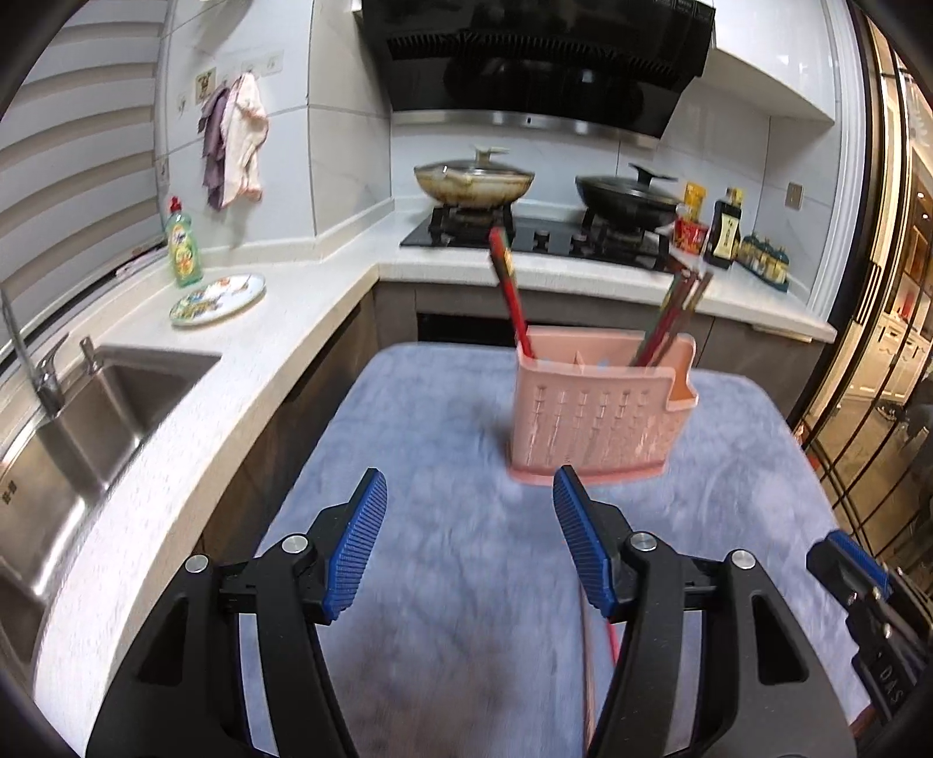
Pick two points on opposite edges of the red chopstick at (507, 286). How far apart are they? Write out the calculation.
Physical size ≈ 10.6 cm
Endpoints: (494, 228), (523, 351)
Apparent size = √((523 - 494)² + (351 - 228)²) = 126 px
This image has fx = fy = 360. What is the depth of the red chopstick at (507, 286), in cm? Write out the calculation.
Depth = focal length × physical size / apparent size = 360 × 10.6 / 126 = 30.3 cm
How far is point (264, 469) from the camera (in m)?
0.390
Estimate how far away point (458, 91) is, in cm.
83.3
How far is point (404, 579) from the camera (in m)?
0.270
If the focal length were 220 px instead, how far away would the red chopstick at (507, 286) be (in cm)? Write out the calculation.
Depth = focal length × physical size / apparent size = 220 × 10.6 / 126 = 18.5 cm
